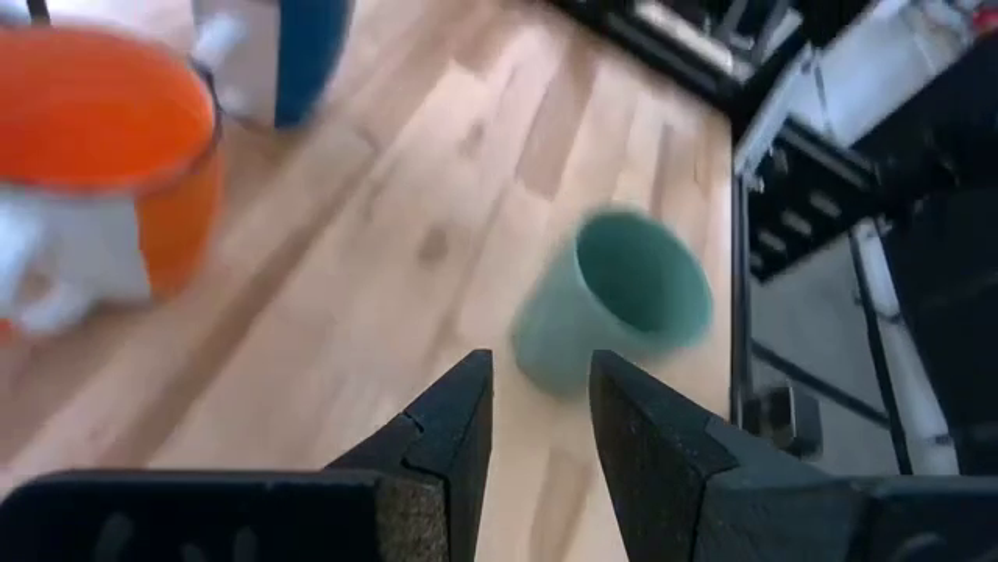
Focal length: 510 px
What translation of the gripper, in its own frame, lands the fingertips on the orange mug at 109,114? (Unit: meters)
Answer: left: 0.187 metres; up: 0.051 metres; forward: 0.140 metres
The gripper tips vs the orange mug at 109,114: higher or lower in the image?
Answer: lower
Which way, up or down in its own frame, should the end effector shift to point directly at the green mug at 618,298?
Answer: down
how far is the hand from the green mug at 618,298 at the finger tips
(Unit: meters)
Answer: approx. 0.232 metres
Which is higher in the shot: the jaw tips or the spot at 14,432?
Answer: the jaw tips
